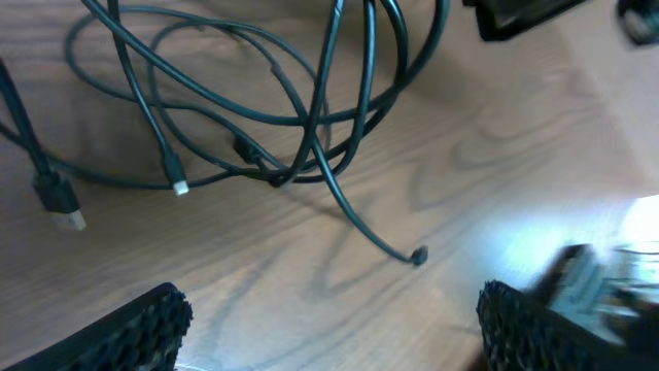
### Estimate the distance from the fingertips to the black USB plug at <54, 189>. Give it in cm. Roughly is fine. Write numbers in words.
twenty-two centimetres

